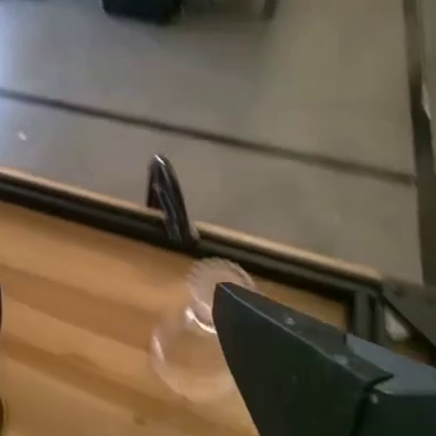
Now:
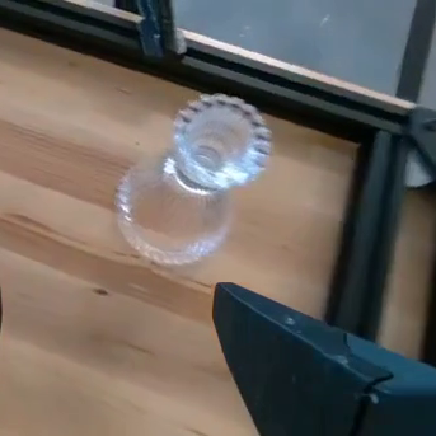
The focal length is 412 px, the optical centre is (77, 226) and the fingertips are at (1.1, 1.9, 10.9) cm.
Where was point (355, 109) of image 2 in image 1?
[333, 277]
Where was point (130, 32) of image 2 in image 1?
[157, 223]
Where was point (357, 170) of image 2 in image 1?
[348, 324]
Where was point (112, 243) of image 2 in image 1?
[149, 380]
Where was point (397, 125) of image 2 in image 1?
[370, 289]
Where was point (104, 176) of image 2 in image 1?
[141, 325]
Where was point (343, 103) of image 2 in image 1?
[323, 273]
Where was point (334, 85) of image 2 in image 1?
[312, 260]
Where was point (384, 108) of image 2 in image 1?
[357, 278]
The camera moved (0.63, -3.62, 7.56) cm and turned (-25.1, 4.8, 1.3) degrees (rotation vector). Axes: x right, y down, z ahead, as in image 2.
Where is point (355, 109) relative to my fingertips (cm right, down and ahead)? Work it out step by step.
Same point in image 1: (333, 277)
Lens distortion: small
Without the rotation = (333, 277) rotated by (25.1, -4.8, -1.3) degrees = (296, 88)
Disparity in x = 296 − 355 = -59 px
Pixels from centre = 296 − 77 = 219 px
Depth = (focal length × move right − pixels from centre × move ahead) ÷ disparity = (412 × 0.63 − 219 × 7.56) ÷ (-59) = (259.56 − 1655.64) ÷ (-59) = -1396.08 ÷ (-59) = 23.7 cm
Right of the camera ≈ 16.2 cm
Down from the camera ≈ -6.8 cm
From the fingertips = (right, down, depth) − fingertips = (16.2, -6.8, 23.7) − (1.1, 1.9, 10.9) = (15.1, -8.7, 12.8) cm
Between the fingers? no
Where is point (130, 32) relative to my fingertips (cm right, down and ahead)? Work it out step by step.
Same point in image 1: (157, 223)
Lens distortion: small
Without the rotation = (157, 223) rotated by (25.1, -4.8, -1.3) degrees = (125, 29)
Disparity in x = 125 − 130 = -5 px, too small to triangulate
Depth by eye ≈ 25.5 cm
Right of the camera = (x − centre x) × depth ÷ focal length = (130 − 77) × 25.5 ÷ 412 = 3.3 cm
Down from the camera = (y − centre y) × depth ÷ focal length = (32 − 226) × 25.5 ÷ 412 = -12.0 cm
From the fingertips = (right, down, depth) − fingertips = (3.3, -12.0, 25.5) − (1.1, 1.9, 10.9) = (2.2, -13.9, 14.6) cm
Between the fingers? no
